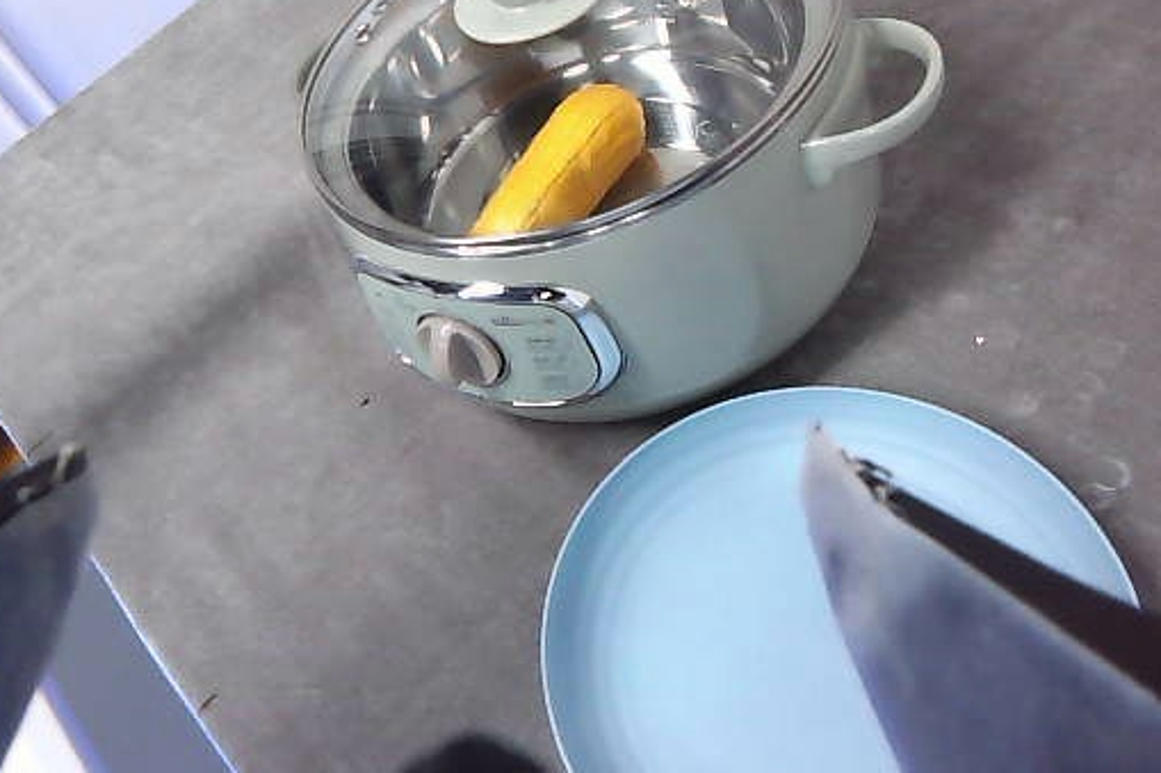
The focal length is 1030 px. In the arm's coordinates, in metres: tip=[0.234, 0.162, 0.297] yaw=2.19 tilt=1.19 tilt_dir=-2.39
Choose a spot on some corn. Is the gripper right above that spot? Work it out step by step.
Corn: pixel (562, 158)
Spot straight below the gripper: below the image
Offset right in the image ≈ -0.008 m
Offset up in the image ≈ 0.301 m
Image right, in the arm's axes = (cos(yaw), sin(yaw)) = (cos(2.19), sin(2.19)) = (-0.580, 0.814)
Image up, in the arm's axes = (-sin(yaw), cos(yaw)) = (-0.814, -0.580)
Move = offset right × image right + offset up × image up = -0.008 × (-0.580, 0.814) + 0.301 × (-0.814, -0.580) = (-0.240, -0.181) m
Target = tip + move = (0.234, 0.162) + (-0.240, -0.181) = (-0.006, -0.019) m
Distance to move = √((-0.240)² + (-0.181)²) = 0.301 m
Lined up (within 0.02 m)? 0.301 ≥ 0.02, so no
